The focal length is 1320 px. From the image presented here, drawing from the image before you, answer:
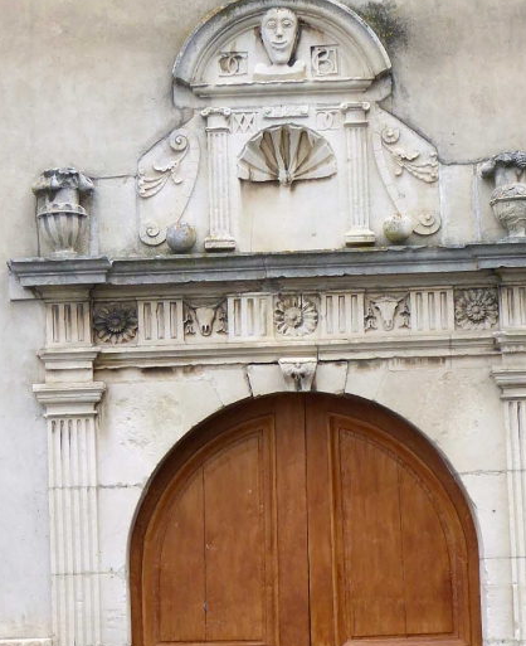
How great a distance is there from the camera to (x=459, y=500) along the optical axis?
20.9ft

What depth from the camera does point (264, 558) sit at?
21.0ft

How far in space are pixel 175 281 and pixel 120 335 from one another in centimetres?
38

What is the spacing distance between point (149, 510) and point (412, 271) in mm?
1729

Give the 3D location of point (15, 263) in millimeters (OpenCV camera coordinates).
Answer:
(-1169, -279, 6265)

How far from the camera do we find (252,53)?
6.56m

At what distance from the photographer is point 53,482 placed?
626 centimetres

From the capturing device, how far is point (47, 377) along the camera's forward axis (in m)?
6.32

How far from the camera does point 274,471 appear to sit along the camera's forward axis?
6.46 meters

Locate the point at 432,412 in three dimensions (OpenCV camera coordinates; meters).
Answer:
(0.81, 0.43, 6.29)

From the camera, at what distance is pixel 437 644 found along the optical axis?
20.7 feet

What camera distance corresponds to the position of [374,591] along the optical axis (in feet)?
20.9

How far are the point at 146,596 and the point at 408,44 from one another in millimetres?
2993

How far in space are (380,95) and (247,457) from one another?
1.90 metres

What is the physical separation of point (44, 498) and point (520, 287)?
2.49 meters

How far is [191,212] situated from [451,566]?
2.14m

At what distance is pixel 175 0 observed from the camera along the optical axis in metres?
6.58

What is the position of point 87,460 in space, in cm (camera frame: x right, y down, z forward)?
(-83, 65, 627)
